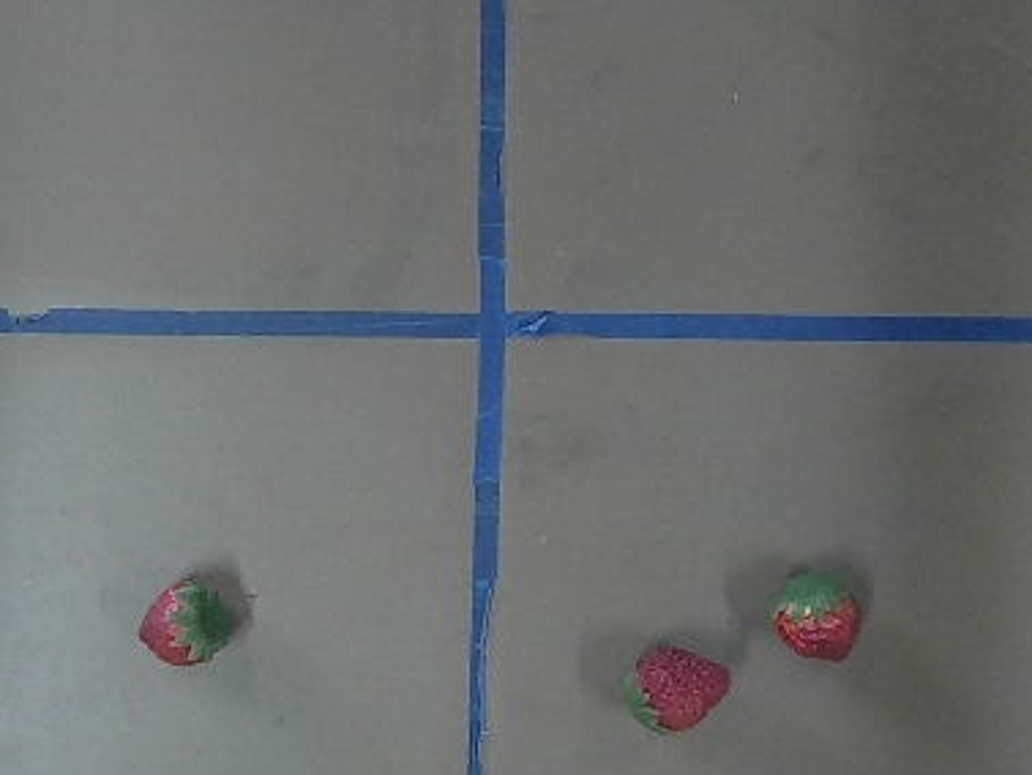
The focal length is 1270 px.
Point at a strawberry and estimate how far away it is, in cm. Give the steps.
Pixel: (675, 686)
Edges: (643, 721), (701, 655)
Size in pixels = √((701 - 643)² + (721 - 655)²) = 88 px
Physical size ≈ 3.3 cm
Depth = focal length × physical size / size in pixels = 1270 × 3.3 / 88 = 47.6 cm
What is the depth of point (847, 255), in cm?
49.4
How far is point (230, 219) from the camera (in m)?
0.49
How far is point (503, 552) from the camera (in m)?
0.50
